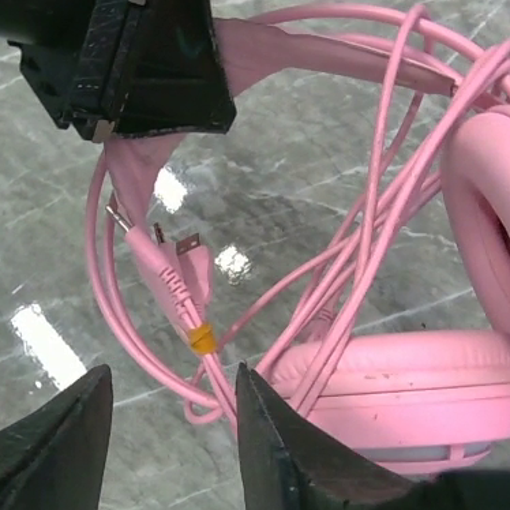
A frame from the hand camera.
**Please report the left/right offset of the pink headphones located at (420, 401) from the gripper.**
Right 7.7 centimetres

